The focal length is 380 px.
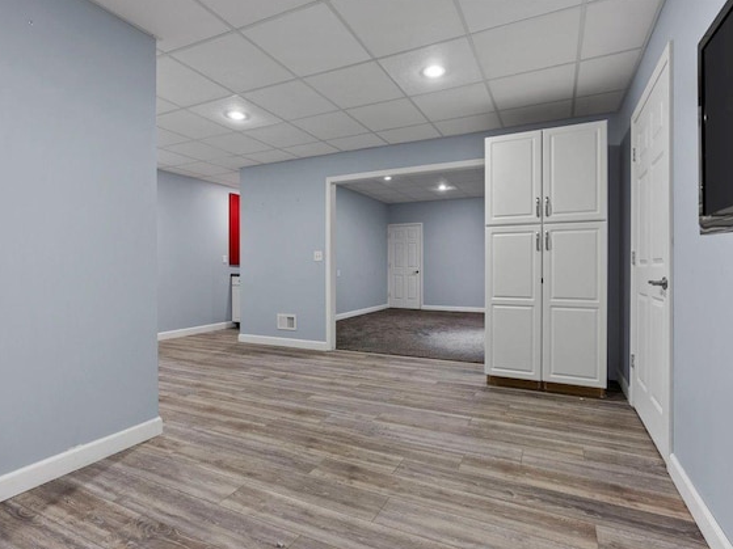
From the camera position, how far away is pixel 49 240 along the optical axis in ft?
6.36

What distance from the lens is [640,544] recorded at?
4.54 ft

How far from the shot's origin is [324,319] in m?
4.93

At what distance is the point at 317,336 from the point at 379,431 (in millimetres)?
2652

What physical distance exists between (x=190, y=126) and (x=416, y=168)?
7.90ft

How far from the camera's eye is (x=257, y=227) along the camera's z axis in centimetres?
542

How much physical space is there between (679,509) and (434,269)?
7371mm

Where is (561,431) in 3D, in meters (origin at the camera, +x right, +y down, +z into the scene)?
(1.24, 0.99, 2.36)

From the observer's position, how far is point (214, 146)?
4493mm

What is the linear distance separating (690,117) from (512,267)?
1.80 metres

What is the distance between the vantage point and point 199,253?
625 centimetres

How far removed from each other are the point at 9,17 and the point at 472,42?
2.42 m

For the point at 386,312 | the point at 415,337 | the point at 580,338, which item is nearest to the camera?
the point at 580,338

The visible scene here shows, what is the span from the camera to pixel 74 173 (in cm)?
203

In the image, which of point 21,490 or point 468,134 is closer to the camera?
point 21,490

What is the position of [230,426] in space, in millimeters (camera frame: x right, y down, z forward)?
(-898, 1005, 2543)

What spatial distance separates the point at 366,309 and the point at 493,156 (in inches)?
218

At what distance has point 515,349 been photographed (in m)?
3.26

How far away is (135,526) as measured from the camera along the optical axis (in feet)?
5.15

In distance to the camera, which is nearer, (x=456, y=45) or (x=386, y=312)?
(x=456, y=45)

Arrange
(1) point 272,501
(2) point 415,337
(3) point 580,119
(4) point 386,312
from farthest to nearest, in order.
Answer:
1. (4) point 386,312
2. (2) point 415,337
3. (3) point 580,119
4. (1) point 272,501

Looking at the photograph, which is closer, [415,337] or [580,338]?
[580,338]

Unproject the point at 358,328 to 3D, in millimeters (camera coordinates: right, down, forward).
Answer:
(-128, 922, 6509)
